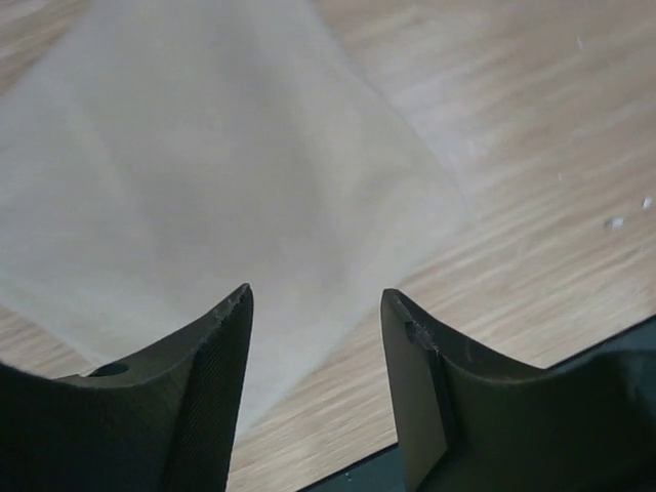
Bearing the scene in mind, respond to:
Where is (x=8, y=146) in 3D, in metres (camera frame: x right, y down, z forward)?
(-0.169, -0.054, 0.210)

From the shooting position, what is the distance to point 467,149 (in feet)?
0.835

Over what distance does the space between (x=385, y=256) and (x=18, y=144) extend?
0.218 metres

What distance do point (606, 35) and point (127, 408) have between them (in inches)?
12.56

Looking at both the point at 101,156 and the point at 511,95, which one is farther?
the point at 511,95

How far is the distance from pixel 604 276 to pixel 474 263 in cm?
11.1

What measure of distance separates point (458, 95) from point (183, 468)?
24.0 centimetres

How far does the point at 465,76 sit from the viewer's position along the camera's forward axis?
241mm

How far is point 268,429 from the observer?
0.952 feet

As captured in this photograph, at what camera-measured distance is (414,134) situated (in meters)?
0.246

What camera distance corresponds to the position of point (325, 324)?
0.898ft

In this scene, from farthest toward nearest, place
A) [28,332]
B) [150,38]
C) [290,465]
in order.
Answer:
1. [290,465]
2. [28,332]
3. [150,38]

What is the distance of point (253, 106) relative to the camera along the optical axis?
0.225 m

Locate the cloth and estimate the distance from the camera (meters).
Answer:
(205,196), 0.235 meters

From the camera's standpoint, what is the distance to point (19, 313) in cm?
23.6

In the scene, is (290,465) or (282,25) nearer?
(282,25)

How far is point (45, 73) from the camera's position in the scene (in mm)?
203

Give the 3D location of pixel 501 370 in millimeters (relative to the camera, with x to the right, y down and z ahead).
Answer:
(32, 23, 74)
